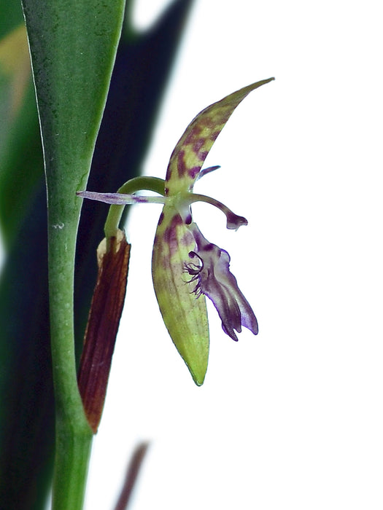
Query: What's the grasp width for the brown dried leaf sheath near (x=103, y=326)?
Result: Somewhere near 0.2 cm.
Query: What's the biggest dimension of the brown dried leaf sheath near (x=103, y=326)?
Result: I'd say 1.3 cm.
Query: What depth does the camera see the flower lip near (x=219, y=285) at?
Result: Roughly 5.8 cm from the viewpoint.
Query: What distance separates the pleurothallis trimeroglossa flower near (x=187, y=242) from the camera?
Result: The depth is 6.0 cm.
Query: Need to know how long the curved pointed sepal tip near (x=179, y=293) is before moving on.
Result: 1.2 cm, roughly.
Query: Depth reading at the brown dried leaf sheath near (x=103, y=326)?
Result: Around 5.9 cm.
